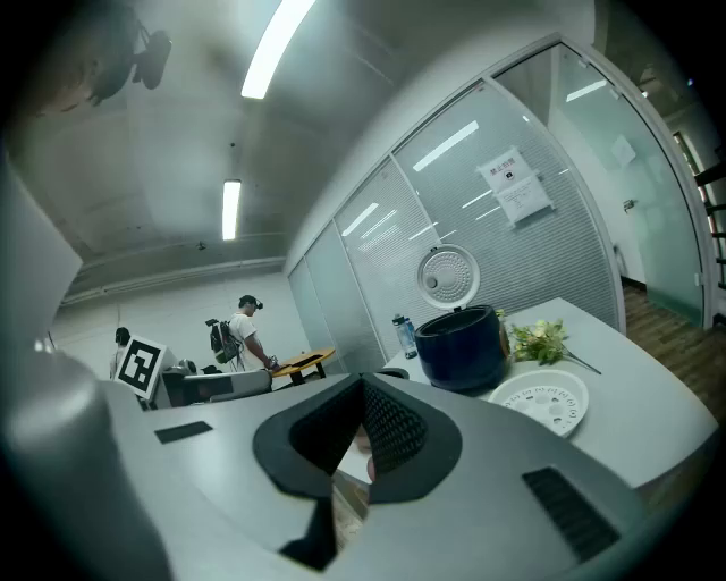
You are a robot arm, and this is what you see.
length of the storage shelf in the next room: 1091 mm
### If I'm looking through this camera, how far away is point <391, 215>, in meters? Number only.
1.55

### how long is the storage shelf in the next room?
the storage shelf in the next room is 1091 mm long.

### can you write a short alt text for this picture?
a fisheye view past a gripper of a white table with an open dark blue rice cooker, a white perforated tray and some flowers, in a room with glass partitions.

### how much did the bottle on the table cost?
i can't tell what the bottle cost from a photo.

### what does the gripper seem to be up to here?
maybe working with the rice cooker and steamer tray

